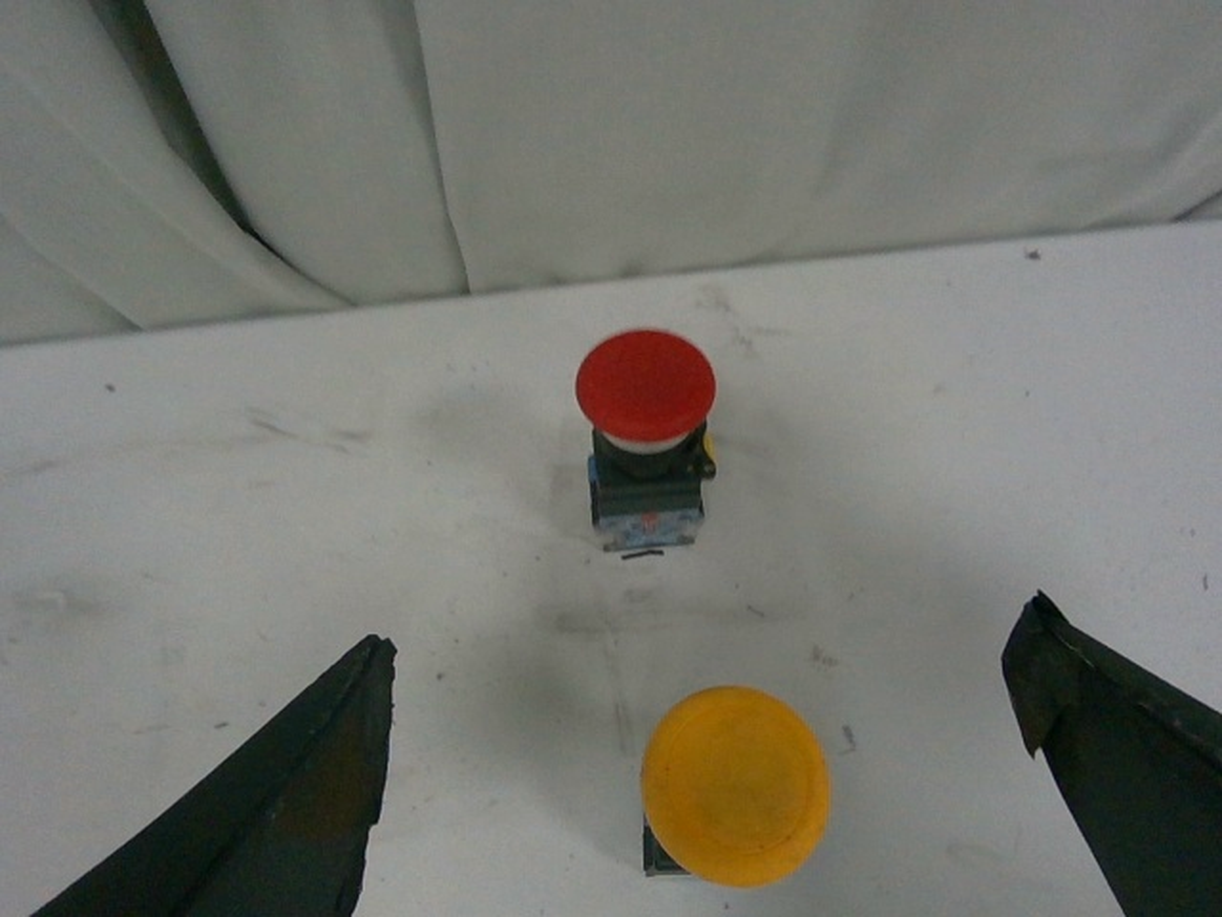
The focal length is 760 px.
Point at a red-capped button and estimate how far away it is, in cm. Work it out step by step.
Pixel: (646, 386)
Edge pixels: (577, 385), (715, 385)
Size in the image = 715 - 577 = 138 px
Real size ≈ 3.7 cm
Distance from the camera = focal length · real size / size in the image = 760 · 3.7 / 138 = 20.4 cm
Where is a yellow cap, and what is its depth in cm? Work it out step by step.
Pixel: (736, 788)
Edge pixels: (642, 786), (829, 786)
Size in the image = 829 - 642 = 187 px
Real size ≈ 3.7 cm
Distance from the camera = focal length · real size / size in the image = 760 · 3.7 / 187 = 15.0 cm
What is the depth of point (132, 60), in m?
0.22
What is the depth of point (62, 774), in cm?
22.8
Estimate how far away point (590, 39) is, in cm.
22.0
